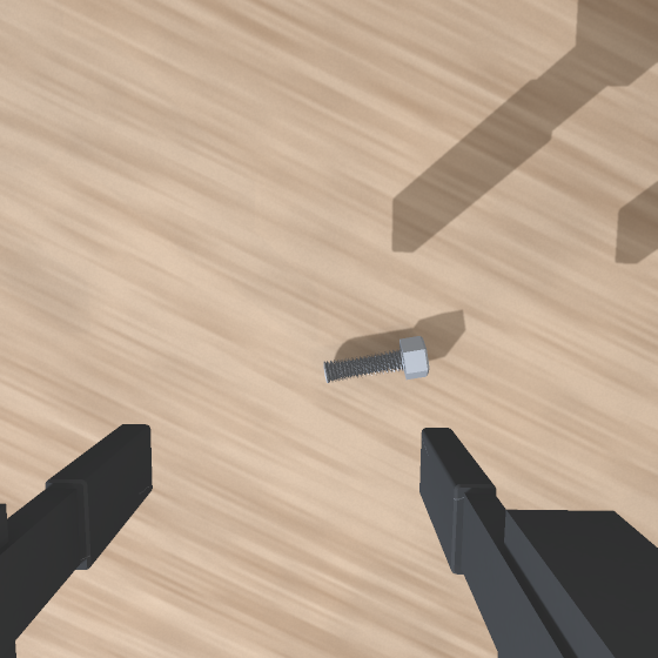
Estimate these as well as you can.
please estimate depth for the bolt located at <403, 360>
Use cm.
16.8
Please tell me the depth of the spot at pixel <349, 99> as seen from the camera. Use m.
0.168
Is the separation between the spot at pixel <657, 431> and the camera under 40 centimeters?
Yes
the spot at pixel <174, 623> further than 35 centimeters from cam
No
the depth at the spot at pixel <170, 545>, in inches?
7.5
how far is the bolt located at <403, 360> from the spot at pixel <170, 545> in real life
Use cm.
11.4
